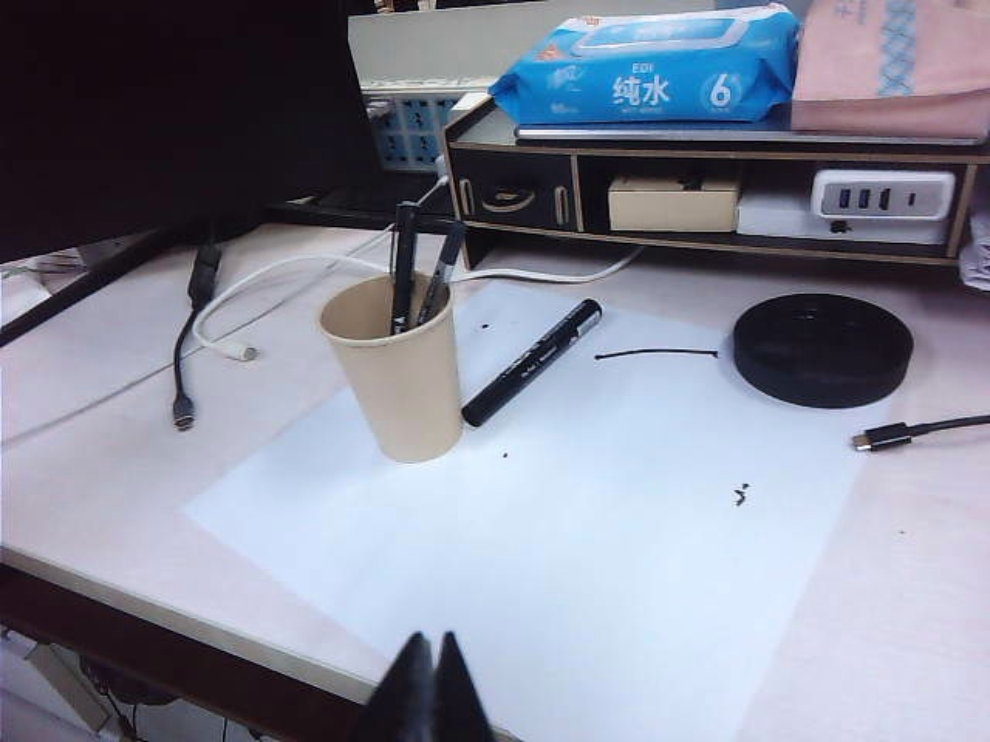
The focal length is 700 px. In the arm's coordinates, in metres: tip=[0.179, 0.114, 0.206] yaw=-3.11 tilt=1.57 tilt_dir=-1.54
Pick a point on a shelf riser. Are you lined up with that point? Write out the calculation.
Shelf riser: at (695, 240)
Going straight down, the gripper lands: below the image
Offset right in the image ≈ 0.120 m
Offset up in the image ≈ 0.416 m
Image right, in the arm's axes = (cos(yaw), sin(yaw)) = (cos(-3.11), sin(-3.11)) = (-1.000, -0.032)
Image up, in the arm's axes = (-sin(yaw), cos(yaw)) = (0.032, -1.000)
Move = offset right * image right + offset up * image up = 0.120 * (-1.000, -0.032) + 0.416 * (0.032, -1.000) = (-0.107, -0.420) m
New position = tip + move = (0.179, 0.114) + (-0.107, -0.420) = (0.072, -0.306) m
Length of the move = sqrt((-0.107)^2 + (-0.420)^2) = 0.433 m
Lined up (within 0.02 m)? 0.433 >= 0.02, so no
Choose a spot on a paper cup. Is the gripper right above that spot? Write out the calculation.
Paper cup: at (396, 376)
Going straight down, the gripper lands: below the image
Offset right in the image ≈ -0.068 m
Offset up in the image ≈ 0.248 m
Image right, in the arm's axes = (cos(yaw), sin(yaw)) = (cos(-3.11), sin(-3.11)) = (-1.000, -0.032)
Image up, in the arm's axes = (-sin(yaw), cos(yaw)) = (0.032, -1.000)
Move = offset right * image right + offset up * image up = -0.068 * (-1.000, -0.032) + 0.248 * (0.032, -1.000) = (0.076, -0.246) m
New position = tip + move = (0.179, 0.114) + (0.076, -0.246) = (0.255, -0.132) m
Length of the move = sqrt(0.076^2 + (-0.246)^2) = 0.257 m
Lined up (within 0.02 m)? 0.257 >= 0.02, so no
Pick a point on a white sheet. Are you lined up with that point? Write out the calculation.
White sheet: at (619, 526)
Going straight down, the gripper lands: below the image
Offset right in the image ≈ 0.038 m
Offset up in the image ≈ 0.198 m
Image right, in the arm's axes = (cos(yaw), sin(yaw)) = (cos(-3.11), sin(-3.11)) = (-1.000, -0.032)
Image up, in the arm's axes = (-sin(yaw), cos(yaw)) = (0.032, -1.000)
Move = offset right * image right + offset up * image up = 0.038 * (-1.000, -0.032) + 0.198 * (0.032, -1.000) = (-0.032, -0.199) m
New position = tip + move = (0.179, 0.114) + (-0.032, -0.199) = (0.147, -0.085) m
Length of the move = sqrt((-0.032)^2 + (-0.199)^2) = 0.202 m
Lined up (within 0.02 m)? 0.202 >= 0.02, so no
